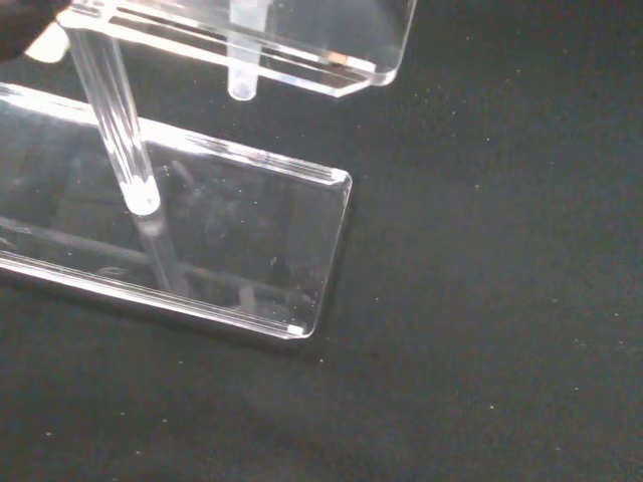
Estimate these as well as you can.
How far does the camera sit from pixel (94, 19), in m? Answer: The depth is 0.144 m.
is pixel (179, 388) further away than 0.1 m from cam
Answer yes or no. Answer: Yes
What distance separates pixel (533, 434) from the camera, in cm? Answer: Roughly 28.7 cm.
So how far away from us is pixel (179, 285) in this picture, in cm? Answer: Its depth is about 29.7 cm.
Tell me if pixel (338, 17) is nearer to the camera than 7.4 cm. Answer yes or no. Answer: No
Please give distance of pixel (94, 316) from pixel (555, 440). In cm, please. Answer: They're about 22.1 cm apart.
